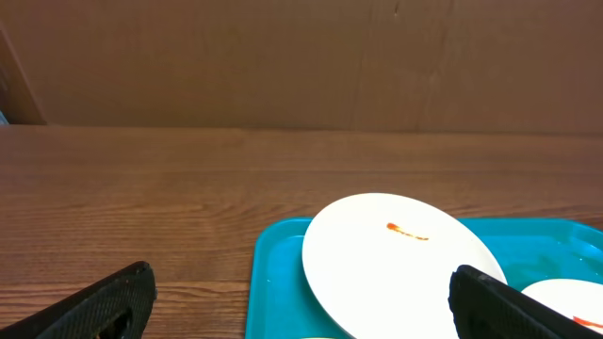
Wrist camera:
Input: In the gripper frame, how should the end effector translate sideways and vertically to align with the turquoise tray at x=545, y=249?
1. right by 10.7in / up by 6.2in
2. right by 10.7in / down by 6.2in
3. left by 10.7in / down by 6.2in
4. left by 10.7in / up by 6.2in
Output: 2
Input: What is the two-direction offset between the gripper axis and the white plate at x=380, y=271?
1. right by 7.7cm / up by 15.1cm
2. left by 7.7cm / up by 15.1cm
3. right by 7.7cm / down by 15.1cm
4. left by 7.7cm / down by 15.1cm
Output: 3
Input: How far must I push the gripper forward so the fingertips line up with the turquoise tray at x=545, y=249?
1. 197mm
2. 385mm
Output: 1
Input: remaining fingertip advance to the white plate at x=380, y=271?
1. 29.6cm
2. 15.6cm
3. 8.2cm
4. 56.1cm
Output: 2
